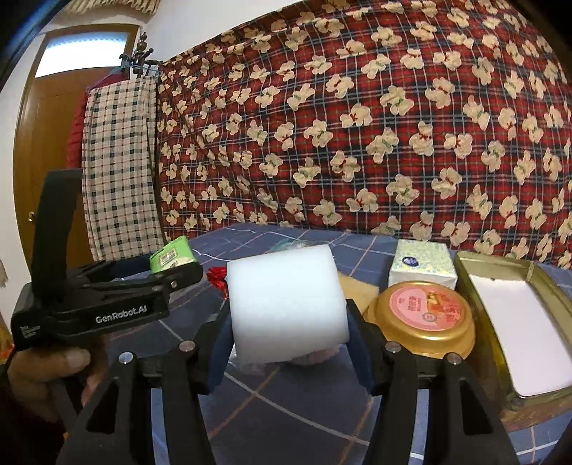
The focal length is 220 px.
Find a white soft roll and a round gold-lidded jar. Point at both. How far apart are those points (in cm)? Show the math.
White soft roll: pixel (286, 299), depth ≈ 10.3 cm
Round gold-lidded jar: pixel (422, 315), depth ≈ 15.9 cm
Offset across the image ≈ 12.2 cm
Depth offset = 15.9 - 10.3 = 5.6 cm
Total distance = √(offset across the image² + depth offset²) = √(12.2² + 5.6²) = 13.4 cm
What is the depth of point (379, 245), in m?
0.46
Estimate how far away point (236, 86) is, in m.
0.55
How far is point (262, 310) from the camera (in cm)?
10.1
